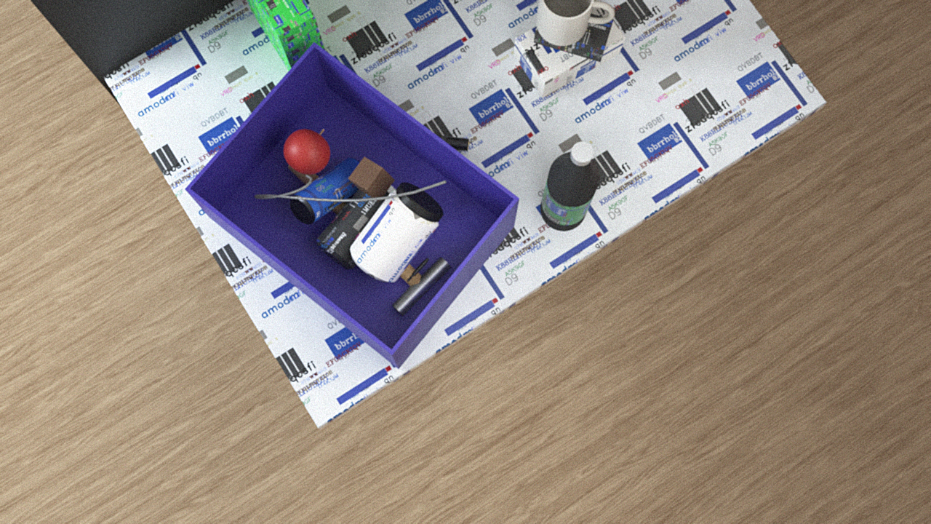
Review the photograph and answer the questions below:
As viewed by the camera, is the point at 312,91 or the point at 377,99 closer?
the point at 377,99

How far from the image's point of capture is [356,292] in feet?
5.905

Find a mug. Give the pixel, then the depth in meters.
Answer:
[568, 27], 1.696 meters

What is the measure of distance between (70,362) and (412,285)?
118.6 cm

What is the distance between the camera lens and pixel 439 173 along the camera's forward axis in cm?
184.3

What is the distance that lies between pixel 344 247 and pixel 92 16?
521 mm

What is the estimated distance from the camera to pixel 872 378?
2.593 metres

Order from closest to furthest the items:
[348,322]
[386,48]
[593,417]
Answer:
[348,322] < [386,48] < [593,417]

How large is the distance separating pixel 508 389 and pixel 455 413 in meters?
0.133

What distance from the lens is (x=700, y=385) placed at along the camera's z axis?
2.589 meters

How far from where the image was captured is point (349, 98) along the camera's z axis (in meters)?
1.837

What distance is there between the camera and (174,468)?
8.349 ft

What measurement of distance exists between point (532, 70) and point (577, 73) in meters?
0.078

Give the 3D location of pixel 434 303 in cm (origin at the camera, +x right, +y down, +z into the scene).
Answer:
(-4.5, 6.0, 162.9)

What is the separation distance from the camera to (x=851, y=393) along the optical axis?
258.6 centimetres

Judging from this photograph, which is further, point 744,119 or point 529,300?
point 529,300

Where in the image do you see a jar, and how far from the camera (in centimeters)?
(396, 233), 166.5 centimeters

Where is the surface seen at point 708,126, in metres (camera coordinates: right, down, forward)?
(0.407, -0.227, 1.865)

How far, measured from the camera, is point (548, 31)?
5.679 ft
